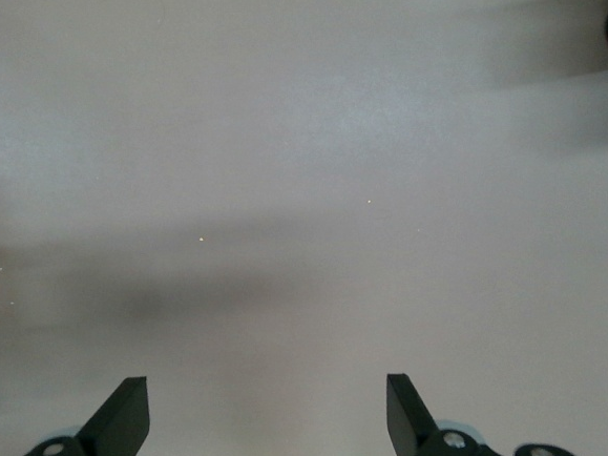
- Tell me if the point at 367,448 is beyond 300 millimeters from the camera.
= yes
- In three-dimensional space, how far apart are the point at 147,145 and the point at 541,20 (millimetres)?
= 547
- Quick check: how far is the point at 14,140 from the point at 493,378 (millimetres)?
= 784
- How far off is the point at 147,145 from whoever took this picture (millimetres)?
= 566
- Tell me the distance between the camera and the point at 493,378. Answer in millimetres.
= 610
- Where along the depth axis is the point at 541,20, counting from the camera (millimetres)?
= 529
